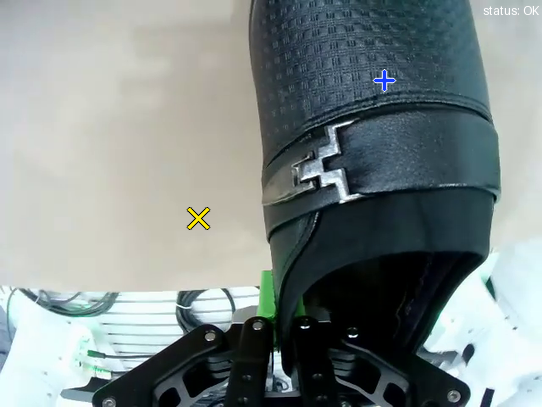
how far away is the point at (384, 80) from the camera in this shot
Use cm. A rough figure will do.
About 8cm
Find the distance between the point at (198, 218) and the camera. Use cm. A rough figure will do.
About 25cm
